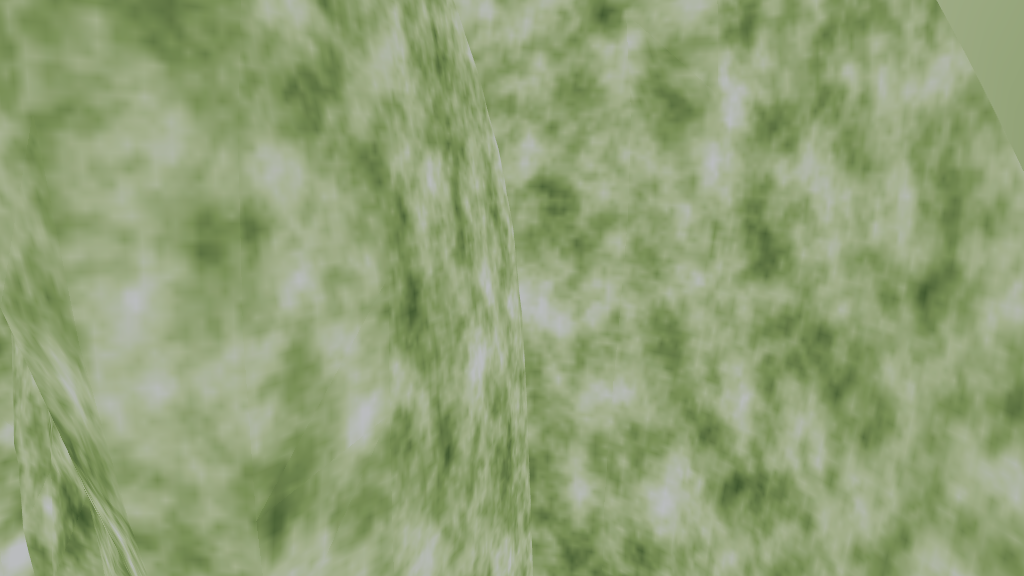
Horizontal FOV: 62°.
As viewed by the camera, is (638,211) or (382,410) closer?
(382,410)

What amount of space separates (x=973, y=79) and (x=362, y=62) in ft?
1.262

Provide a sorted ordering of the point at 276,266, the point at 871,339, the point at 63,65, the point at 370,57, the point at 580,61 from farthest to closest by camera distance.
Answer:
the point at 580,61 → the point at 871,339 → the point at 370,57 → the point at 276,266 → the point at 63,65

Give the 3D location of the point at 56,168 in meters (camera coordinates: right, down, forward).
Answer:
(-0.224, -0.059, 0.416)

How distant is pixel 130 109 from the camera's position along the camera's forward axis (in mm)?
428

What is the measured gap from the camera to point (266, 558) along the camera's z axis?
0.494 m

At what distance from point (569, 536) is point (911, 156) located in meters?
0.520

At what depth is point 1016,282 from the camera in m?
0.485

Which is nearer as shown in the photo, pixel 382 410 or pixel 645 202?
pixel 382 410

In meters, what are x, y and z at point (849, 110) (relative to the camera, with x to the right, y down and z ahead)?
(0.258, -0.136, 0.648)

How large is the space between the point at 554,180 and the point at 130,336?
491mm

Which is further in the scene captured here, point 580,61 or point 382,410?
point 580,61

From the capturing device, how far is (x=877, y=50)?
0.615 metres

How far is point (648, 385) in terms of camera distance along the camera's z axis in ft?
2.755

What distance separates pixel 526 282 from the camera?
87.3cm

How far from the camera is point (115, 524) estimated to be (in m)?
0.536

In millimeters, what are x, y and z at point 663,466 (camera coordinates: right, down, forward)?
(148, 174, 828)

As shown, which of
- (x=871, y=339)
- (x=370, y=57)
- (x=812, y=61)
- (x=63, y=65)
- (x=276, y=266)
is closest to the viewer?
(x=63, y=65)

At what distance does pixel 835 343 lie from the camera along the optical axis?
2.149ft

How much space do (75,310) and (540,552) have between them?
1.976ft

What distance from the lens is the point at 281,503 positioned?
498mm

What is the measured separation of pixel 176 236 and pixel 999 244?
46.9 centimetres

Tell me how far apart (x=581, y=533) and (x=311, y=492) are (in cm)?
44.5
